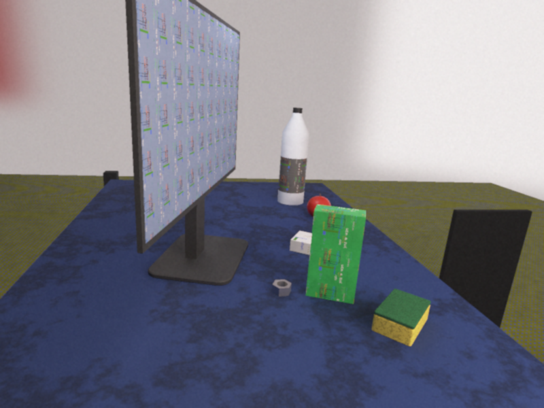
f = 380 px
the nut at (281, 287) distance to camera:
27.3 inches
estimated depth of the sponge at (401, 316):
23.3 inches
the box at (335, 253) camera distance:
26.3 inches
pixel (309, 277) z-depth:
27.2 inches
pixel (86, 207) camera range:
43.5 inches
